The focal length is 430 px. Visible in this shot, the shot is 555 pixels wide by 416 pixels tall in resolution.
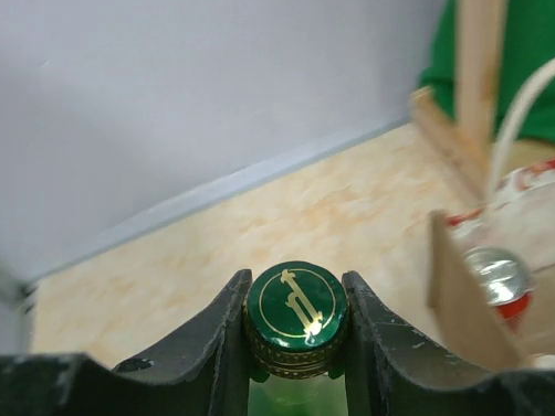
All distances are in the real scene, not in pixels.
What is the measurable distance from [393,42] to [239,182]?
0.292 meters

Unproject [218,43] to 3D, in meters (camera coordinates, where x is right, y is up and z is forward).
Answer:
(-0.069, 0.194, 0.521)

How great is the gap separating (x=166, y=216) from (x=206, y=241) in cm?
9.7

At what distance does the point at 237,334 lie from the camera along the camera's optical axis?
0.095 m

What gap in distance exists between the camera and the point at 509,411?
32 millimetres

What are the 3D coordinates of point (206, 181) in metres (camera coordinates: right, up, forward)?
(-0.107, 0.040, 0.662)

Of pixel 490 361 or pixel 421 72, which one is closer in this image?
pixel 490 361

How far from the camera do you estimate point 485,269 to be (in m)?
0.335

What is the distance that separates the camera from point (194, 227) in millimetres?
627

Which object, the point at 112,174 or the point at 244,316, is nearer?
the point at 244,316

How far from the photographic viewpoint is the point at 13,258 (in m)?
0.659

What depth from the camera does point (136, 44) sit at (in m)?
0.498

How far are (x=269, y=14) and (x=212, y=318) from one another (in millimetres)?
484

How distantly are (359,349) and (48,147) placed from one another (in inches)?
22.47

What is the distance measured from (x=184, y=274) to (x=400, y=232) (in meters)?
0.287

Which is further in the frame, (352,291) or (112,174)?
(112,174)

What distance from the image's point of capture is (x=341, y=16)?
0.538 meters

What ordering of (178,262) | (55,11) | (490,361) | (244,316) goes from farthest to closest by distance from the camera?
1. (178,262)
2. (55,11)
3. (490,361)
4. (244,316)

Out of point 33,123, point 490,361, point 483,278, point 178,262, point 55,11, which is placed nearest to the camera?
point 490,361

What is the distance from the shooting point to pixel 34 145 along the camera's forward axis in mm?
547

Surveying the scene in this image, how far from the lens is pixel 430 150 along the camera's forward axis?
584 millimetres

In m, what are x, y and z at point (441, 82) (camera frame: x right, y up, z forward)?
(0.217, 0.166, 0.565)

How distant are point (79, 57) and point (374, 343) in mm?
509
